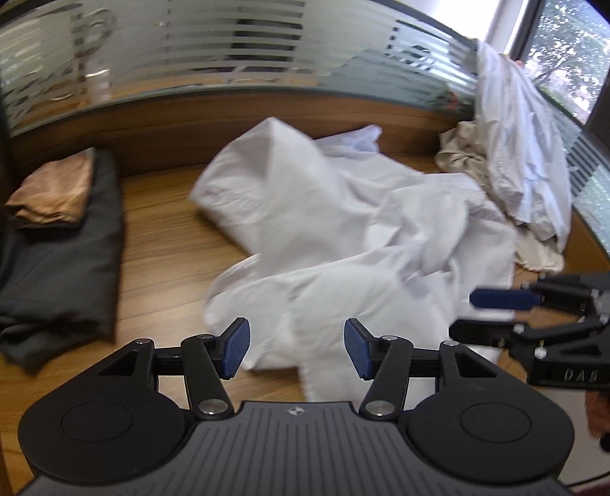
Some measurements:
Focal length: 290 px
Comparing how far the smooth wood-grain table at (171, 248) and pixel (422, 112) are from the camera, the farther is pixel (422, 112).
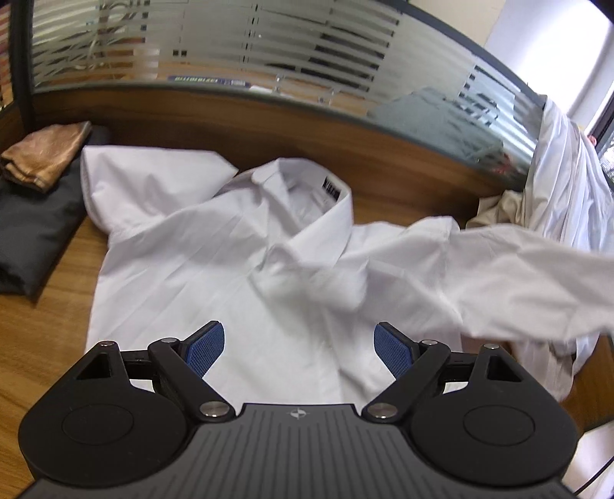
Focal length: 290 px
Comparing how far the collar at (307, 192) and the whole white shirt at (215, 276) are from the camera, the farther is the collar.
